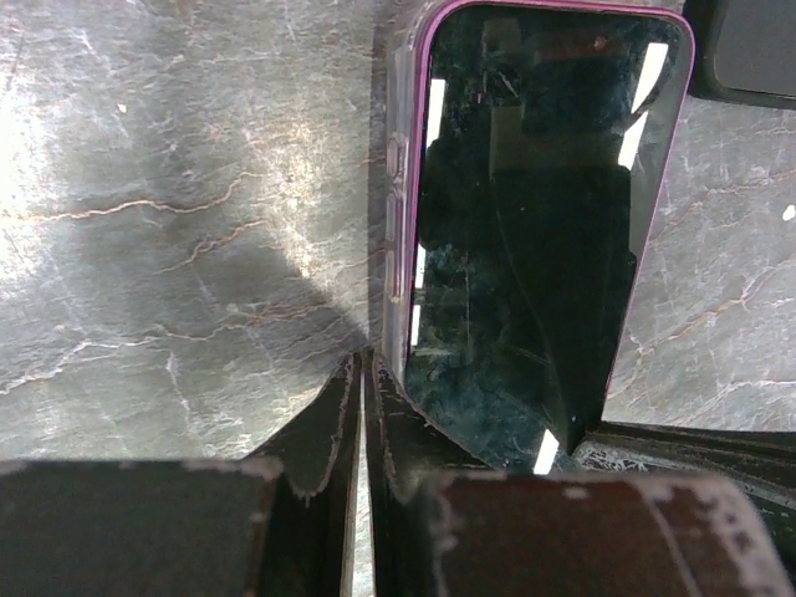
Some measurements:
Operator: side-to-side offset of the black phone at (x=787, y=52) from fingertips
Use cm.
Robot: 12.6 to the right
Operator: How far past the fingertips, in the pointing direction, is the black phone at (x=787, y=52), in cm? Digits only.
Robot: 7.6
